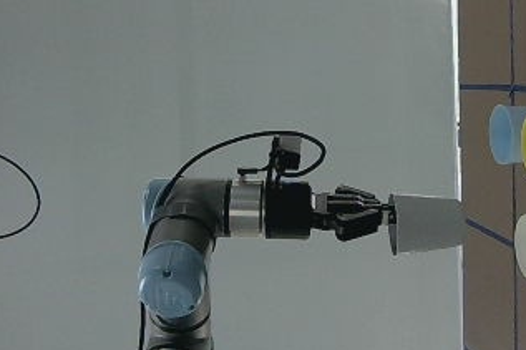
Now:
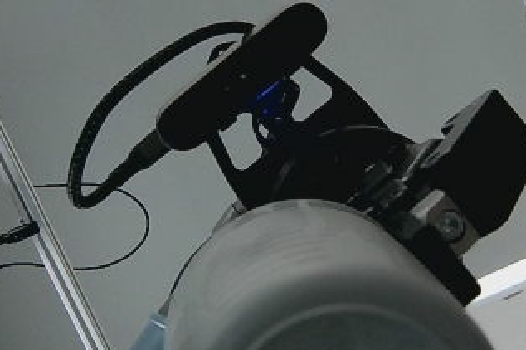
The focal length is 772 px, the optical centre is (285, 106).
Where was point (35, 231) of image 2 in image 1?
out of view
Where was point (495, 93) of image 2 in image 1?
moved
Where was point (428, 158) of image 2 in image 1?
moved
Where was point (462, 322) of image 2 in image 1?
moved
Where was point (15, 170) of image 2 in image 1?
out of view
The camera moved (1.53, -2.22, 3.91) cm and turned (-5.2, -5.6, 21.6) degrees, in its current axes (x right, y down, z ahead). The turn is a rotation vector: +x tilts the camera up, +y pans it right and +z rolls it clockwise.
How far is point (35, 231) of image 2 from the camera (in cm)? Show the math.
In image 1: out of view, so can't triangulate
Depth by eye ≈ 133.2 cm
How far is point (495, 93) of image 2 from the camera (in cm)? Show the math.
In image 1: it moved, so can't triangulate
Depth by eye ≈ 25.8 cm
